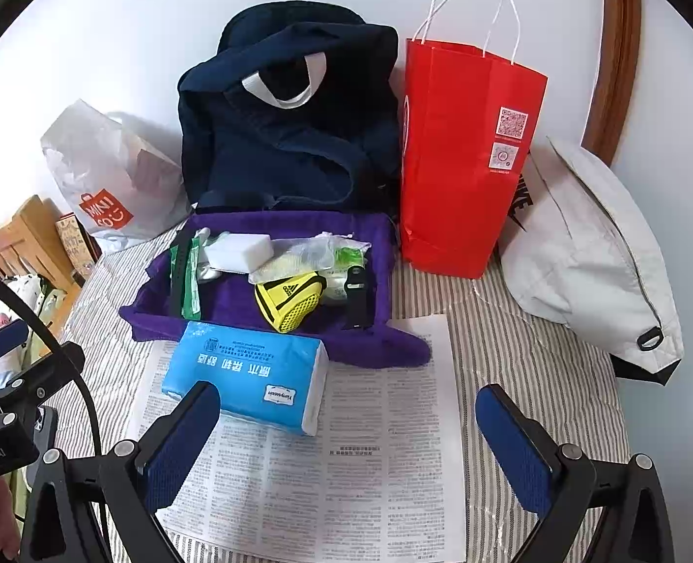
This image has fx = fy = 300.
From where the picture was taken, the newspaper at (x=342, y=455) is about 0.255 m away.
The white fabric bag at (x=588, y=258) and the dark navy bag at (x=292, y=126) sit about 0.406 m from each other.
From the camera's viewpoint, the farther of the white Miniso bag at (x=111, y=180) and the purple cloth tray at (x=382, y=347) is the white Miniso bag.
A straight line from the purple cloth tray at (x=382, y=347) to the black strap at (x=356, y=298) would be 0.066 m long.
